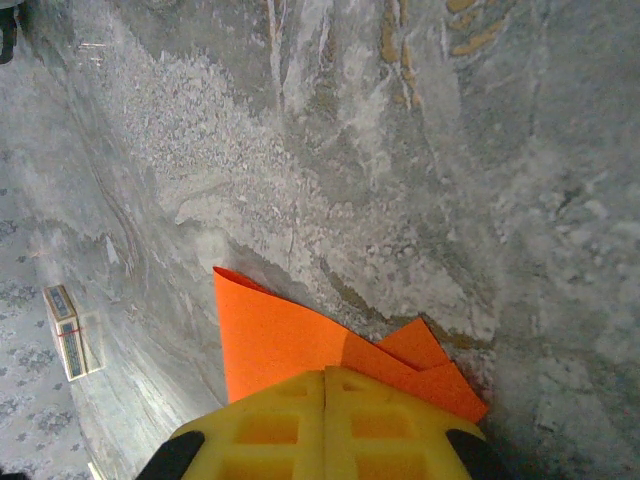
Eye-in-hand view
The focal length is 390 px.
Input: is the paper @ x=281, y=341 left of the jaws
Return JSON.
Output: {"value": true}
